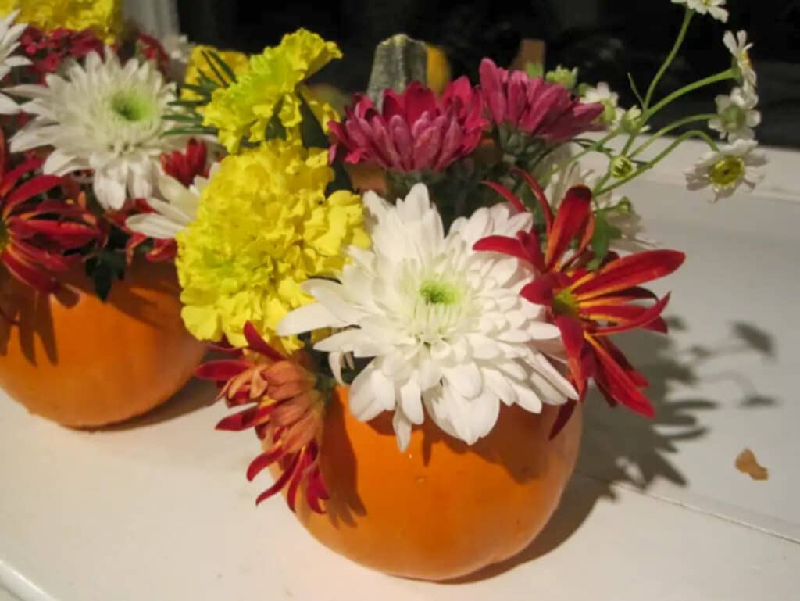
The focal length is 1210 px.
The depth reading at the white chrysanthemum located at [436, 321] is 447 mm.
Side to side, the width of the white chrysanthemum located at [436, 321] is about 99 mm.
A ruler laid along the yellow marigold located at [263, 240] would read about 86 mm.
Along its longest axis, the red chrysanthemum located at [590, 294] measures 103 mm.
